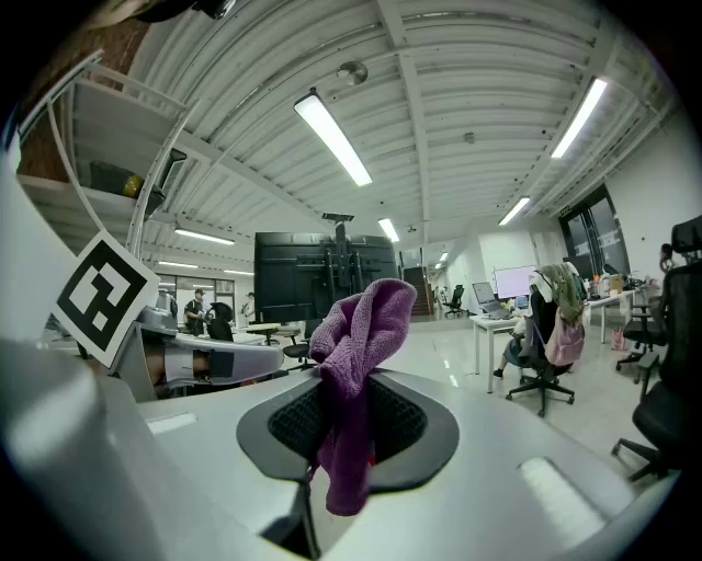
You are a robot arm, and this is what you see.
Is the distance from the camera to the cloth at (357, 356) greater than the distance to the screen at (323, 268)? True or false?
=> False.
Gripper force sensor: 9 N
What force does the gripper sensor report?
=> 9 N
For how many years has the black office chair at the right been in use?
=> The photo does not show how long the chair has been in use.
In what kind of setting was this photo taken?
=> An indoor office or workshop
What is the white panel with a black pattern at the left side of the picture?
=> A square fiducial marker
Range to the spot at (313, 191)? Roughly is fine.
=> ~2.4 meters.
